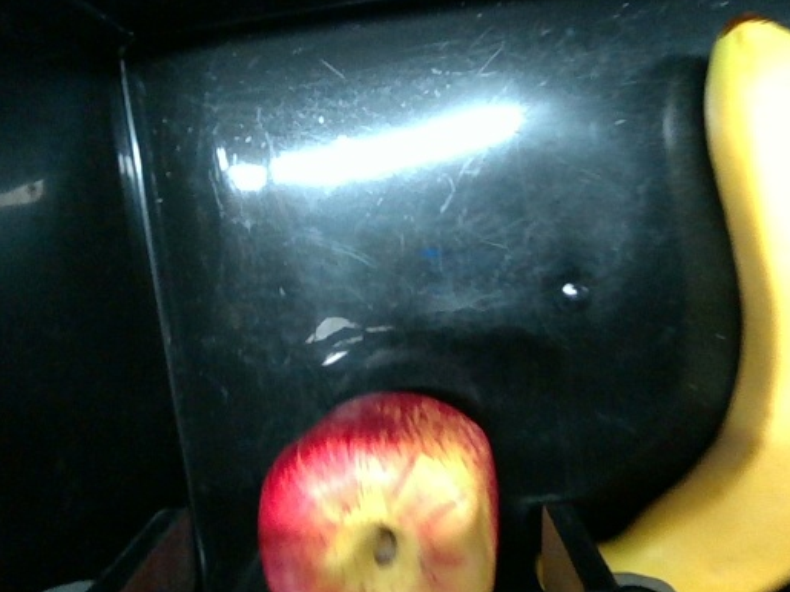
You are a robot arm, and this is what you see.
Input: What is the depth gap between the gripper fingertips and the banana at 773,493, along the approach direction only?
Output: 0.5in more.
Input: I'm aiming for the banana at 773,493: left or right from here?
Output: Hmm, right.
